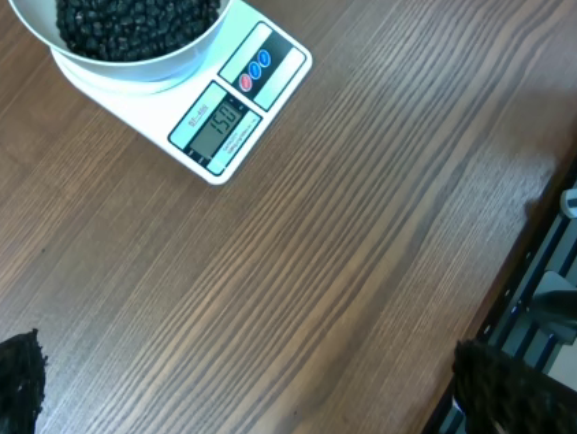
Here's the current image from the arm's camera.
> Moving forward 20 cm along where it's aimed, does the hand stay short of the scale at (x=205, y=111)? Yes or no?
yes
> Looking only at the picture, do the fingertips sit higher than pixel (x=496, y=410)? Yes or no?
yes
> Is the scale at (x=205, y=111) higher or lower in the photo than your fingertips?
higher
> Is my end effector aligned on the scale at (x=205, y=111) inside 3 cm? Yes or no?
no
